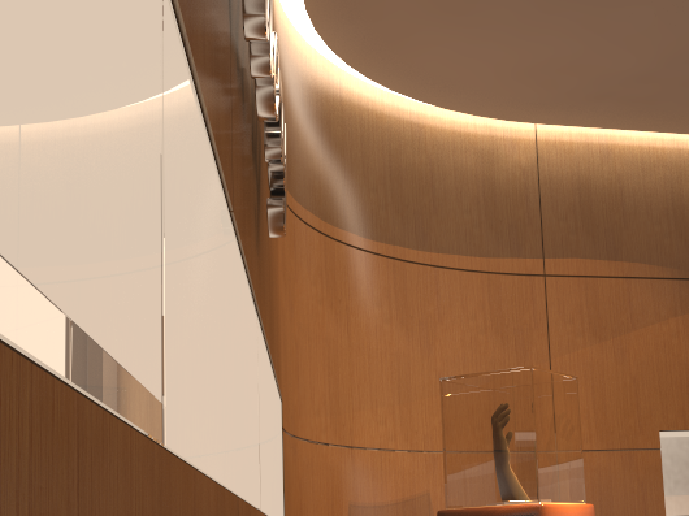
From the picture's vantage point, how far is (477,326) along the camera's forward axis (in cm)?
520

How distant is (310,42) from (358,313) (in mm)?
1098

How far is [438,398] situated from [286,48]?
64.0 inches

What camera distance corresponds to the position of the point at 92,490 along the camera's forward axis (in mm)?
592

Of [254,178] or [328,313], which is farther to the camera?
[328,313]

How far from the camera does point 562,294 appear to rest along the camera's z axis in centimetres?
538

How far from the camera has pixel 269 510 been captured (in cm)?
268

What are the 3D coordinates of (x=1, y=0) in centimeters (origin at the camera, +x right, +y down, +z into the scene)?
(-13, -10, 48)

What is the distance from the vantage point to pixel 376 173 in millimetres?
5020

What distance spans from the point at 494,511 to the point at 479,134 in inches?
79.7

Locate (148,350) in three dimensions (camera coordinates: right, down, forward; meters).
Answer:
(-0.14, 0.07, 0.84)

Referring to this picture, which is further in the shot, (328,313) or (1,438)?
(328,313)

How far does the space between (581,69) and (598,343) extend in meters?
1.31

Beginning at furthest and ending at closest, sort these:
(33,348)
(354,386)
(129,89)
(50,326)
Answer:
1. (354,386)
2. (129,89)
3. (50,326)
4. (33,348)

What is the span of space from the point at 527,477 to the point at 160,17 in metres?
3.36

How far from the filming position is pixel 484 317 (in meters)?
5.23

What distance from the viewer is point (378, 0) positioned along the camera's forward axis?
167 inches

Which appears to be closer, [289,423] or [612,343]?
[289,423]

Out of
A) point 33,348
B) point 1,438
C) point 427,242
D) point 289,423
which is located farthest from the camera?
point 427,242

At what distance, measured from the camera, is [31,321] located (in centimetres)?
50

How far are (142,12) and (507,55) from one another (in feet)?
13.0

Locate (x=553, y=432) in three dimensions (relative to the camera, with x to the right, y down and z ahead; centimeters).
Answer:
(78, 65, 422)

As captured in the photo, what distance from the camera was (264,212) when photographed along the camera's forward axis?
279cm
